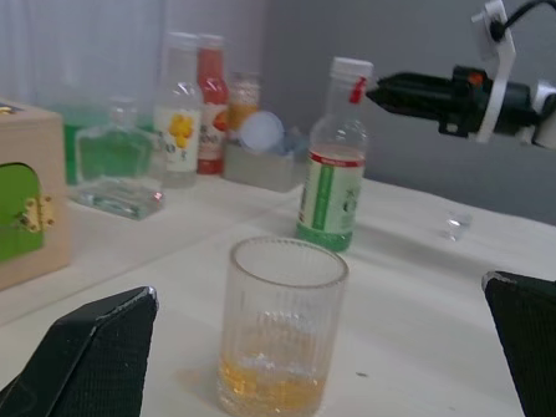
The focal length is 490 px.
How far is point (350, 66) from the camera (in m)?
0.47
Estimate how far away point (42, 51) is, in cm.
52.1
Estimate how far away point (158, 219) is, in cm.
55.3
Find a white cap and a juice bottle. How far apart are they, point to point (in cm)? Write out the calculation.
White cap: at (343, 67), depth ≈ 47.4 cm
Juice bottle: at (210, 45), depth ≈ 68.9 cm
Gap across the image ≈ 19.3 cm
Depth gap = 68.9 − 47.4 = 21.5 cm
Total distance = √(gap across the image² + depth gap²) = √(19.3² + 21.5²) = 28.9 cm
